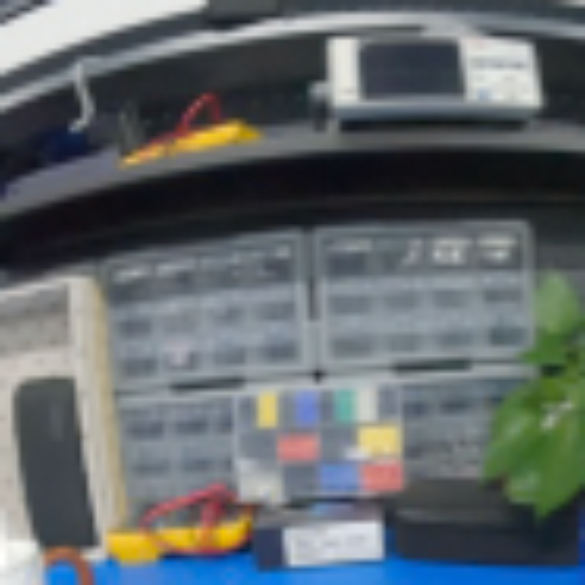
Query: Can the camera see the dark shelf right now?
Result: yep
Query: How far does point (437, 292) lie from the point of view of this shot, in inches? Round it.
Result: roughly 27 inches
